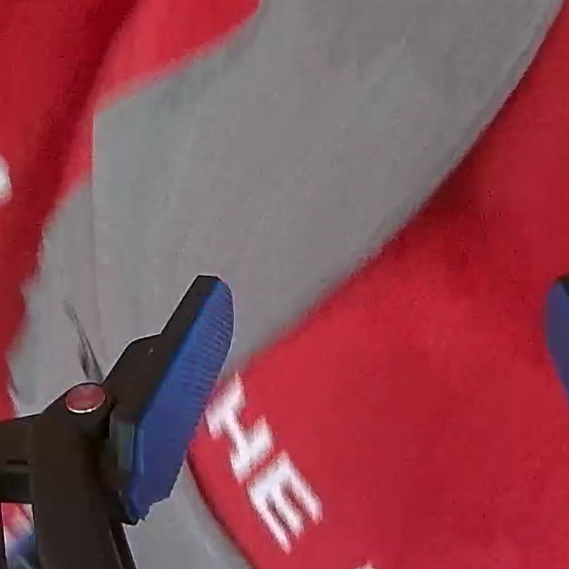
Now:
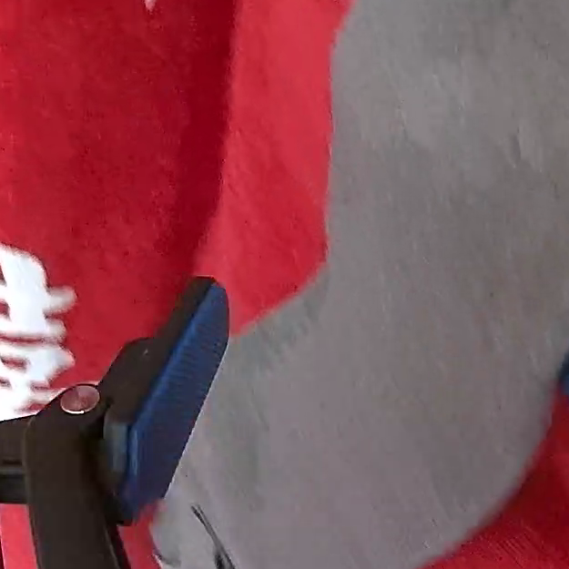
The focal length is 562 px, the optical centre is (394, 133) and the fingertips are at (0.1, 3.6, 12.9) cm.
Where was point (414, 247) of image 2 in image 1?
out of view
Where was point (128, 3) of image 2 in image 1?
out of view
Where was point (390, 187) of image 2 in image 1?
out of view
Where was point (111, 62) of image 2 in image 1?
out of view
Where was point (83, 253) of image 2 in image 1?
[13, 7]
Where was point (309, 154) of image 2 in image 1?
out of view
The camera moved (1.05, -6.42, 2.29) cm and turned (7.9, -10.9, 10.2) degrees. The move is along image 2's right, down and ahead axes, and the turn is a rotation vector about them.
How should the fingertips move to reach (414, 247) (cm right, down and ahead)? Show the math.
In image 1: out of view, so can't triangulate
Estimated depth ~ 15.1 cm
Right of the camera = (x - centre x) * depth / focal length = (414 - 394) * 15.1 / 562 = 0.5 cm
Down from the camera = (y - centre y) * depth / focal length = (247 - 133) * 15.1 / 562 = 3.1 cm
Offset = (right, down, depth) - fingertips = (0.5, 3.1, 15.1) - (0.1, 3.6, 12.9) = (0.4, -0.5, 2.2) cm
If I closed now, would that point be between the fingertips? no
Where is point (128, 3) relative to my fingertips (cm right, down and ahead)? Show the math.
In image 1: out of view, so can't triangulate
Estimated depth ~ 26.9 cm
Right of the camera ~ -14.1 cm
Down from the camera ~ -6.9 cm
Offset = (right, down, depth) - fingertips = (-14.1, -6.9, 26.9) - (0.1, 3.6, 12.9) = (-14.2, -10.5, 14.0) cm
If I closed now, would that point be between the fingertips? no
